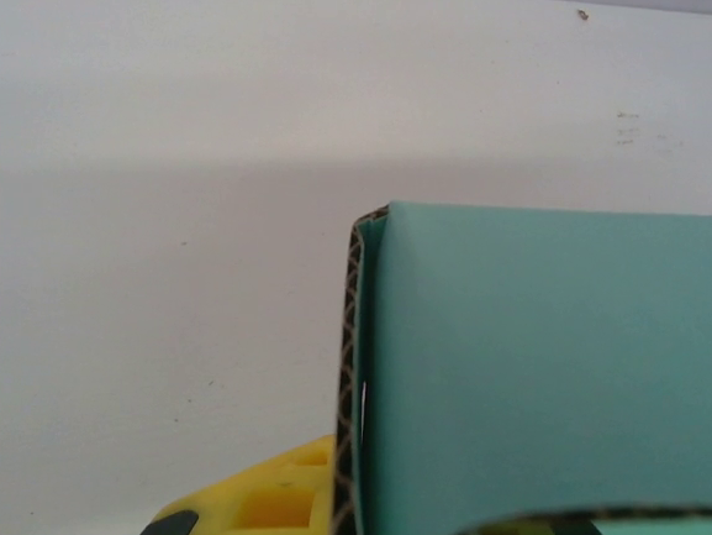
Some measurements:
Along the camera's viewing axis, the spot at <273, 236> is 0.235 meters out.
Compared with the spot at <326, 503>, the spot at <154, 78> is farther from the lens by 0.200 meters.
Along the camera's viewing axis, the spot at <152, 139> is 0.246 meters out.
Measured from the camera, the closer of the spot at <290, 377> and the spot at <421, 158> is the spot at <290, 377>.
The distance between the lens and the spot at <163, 54> is 0.276 meters.
The spot at <326, 503> and the spot at <421, 158> are 0.246 meters apart.
The segment joining the spot at <273, 236> and the spot at <152, 139> has a length of 0.082 meters.
